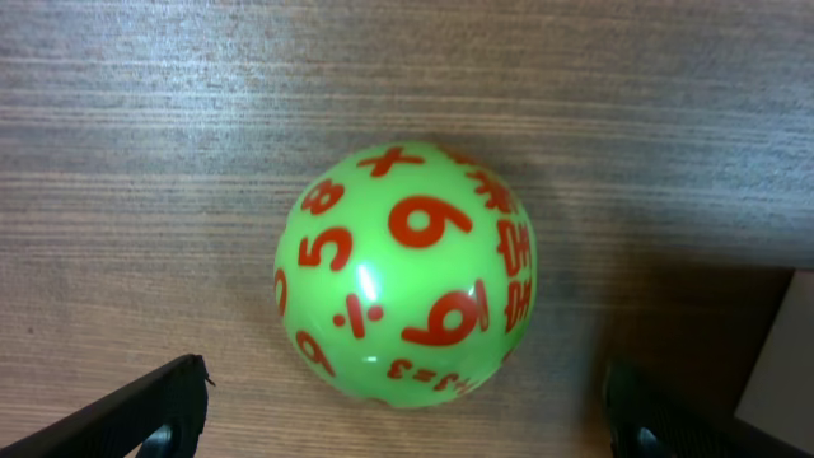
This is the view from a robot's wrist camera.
[INFO] claw alignment to the green ball at (405,262): right 0 mm, then up 33 mm
[INFO] the green ball at (405,262) depth from viewpoint: 77 mm
